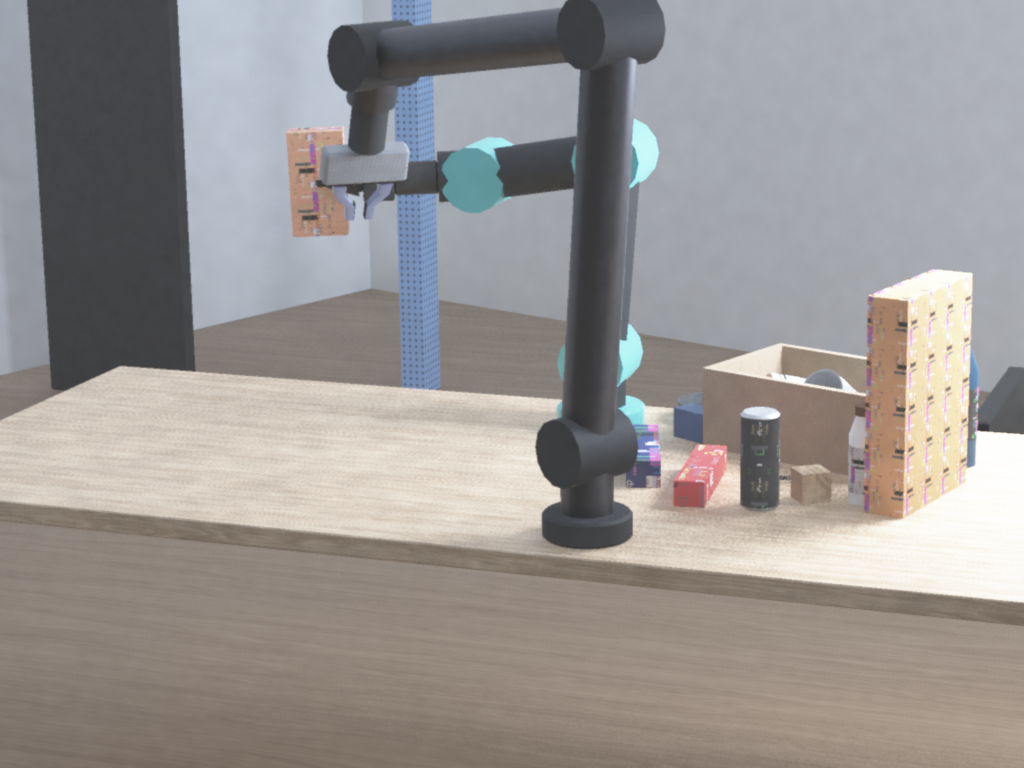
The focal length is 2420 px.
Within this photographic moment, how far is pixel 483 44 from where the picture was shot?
3.09 meters

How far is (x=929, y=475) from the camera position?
327.6cm

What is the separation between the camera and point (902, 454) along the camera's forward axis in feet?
10.50

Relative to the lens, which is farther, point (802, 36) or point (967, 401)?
point (802, 36)

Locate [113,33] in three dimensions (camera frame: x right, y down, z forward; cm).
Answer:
(-102.0, -89.7, 619.8)

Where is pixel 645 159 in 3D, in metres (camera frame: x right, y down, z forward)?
(0.197, -0.331, 3.571)

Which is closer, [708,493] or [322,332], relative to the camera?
[708,493]

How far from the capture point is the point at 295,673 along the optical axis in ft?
14.43

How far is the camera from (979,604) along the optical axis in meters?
2.91

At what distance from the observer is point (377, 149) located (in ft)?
11.04

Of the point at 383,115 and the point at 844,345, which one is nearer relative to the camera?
the point at 383,115

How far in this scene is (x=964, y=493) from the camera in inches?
131.17

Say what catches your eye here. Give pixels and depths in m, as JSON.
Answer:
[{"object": "box", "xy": [646, 459], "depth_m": 3.377}]

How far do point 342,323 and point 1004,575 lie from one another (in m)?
4.44

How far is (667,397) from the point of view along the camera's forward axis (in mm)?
6328

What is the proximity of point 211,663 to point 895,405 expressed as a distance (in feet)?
5.64

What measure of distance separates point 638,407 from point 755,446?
0.46m

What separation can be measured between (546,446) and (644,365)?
3.57 m
